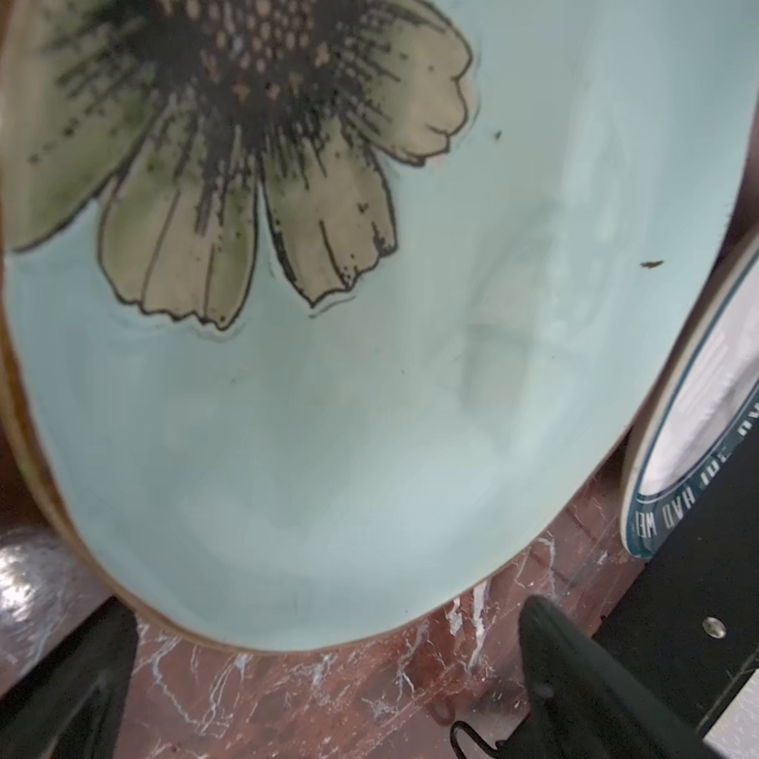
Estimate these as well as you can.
From the hand's current position, the pale green plate at (379,426) is to the right.
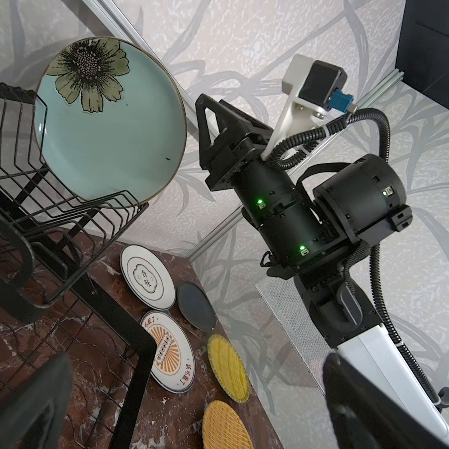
From the hand's current position, the pale green flowered ceramic plate at (109,116) is to the left.
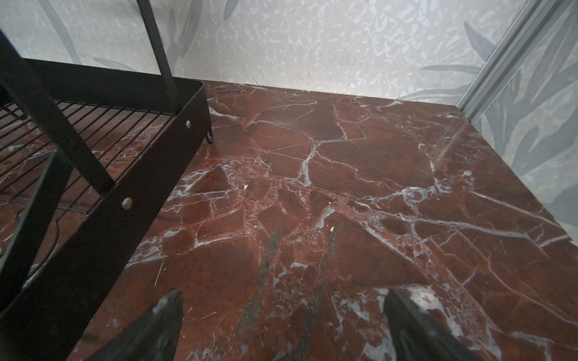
From the hand's current position, the dish rack at (150,174) is to the left.
